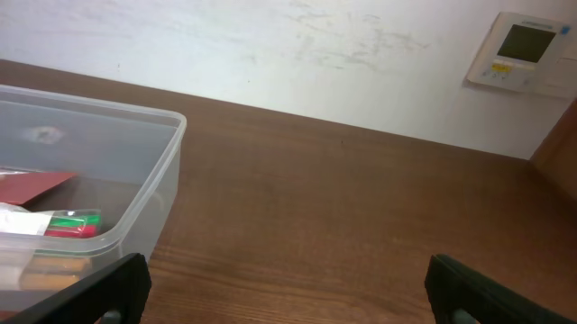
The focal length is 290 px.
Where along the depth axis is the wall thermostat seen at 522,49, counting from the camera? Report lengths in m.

0.517 meters from the camera.

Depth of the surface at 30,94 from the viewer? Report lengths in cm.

29.7 centimeters from the camera.

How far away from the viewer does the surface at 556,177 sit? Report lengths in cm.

I'd say 58.4 centimeters.

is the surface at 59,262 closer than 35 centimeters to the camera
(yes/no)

Yes.

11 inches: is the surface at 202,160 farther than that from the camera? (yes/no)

Yes.

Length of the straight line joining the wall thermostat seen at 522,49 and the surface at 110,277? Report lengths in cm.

Around 68.2 centimeters, point to point.

